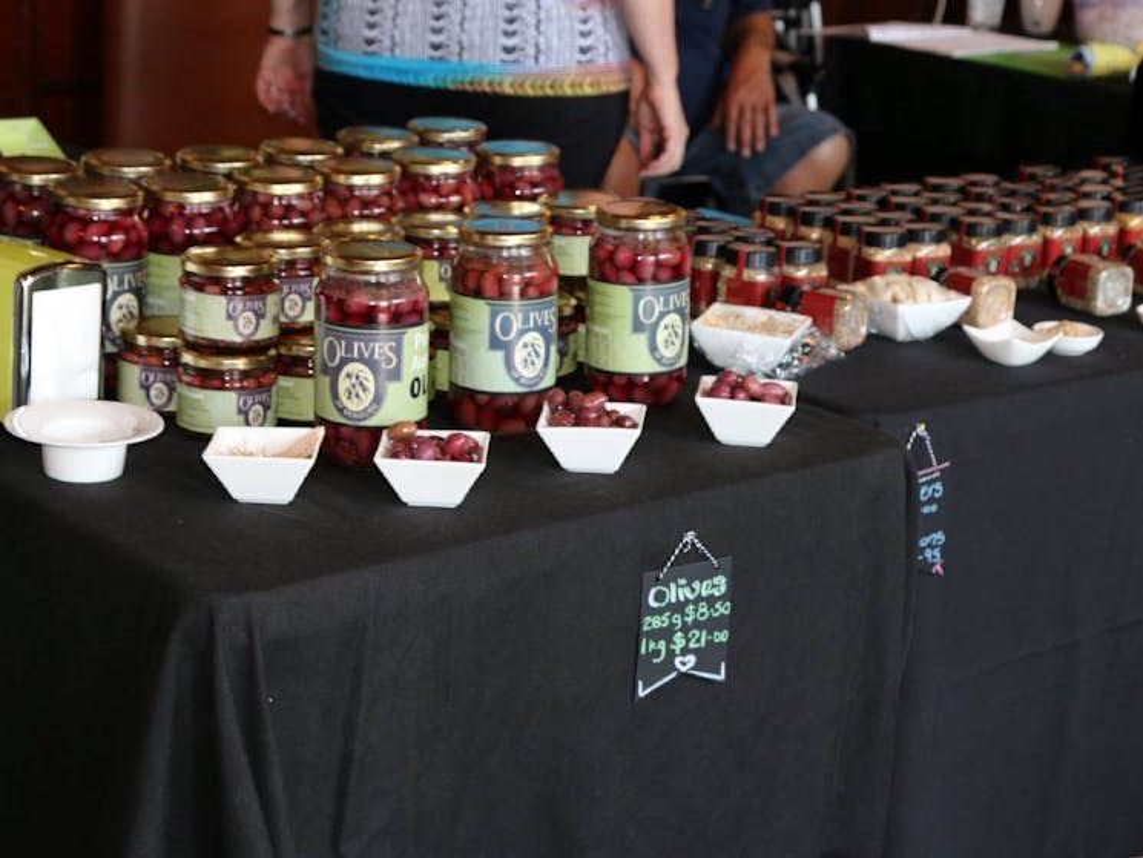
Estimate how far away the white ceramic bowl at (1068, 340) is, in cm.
190.5
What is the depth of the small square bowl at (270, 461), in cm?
135.7
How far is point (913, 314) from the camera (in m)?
1.931
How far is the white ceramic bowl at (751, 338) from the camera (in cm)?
178.5
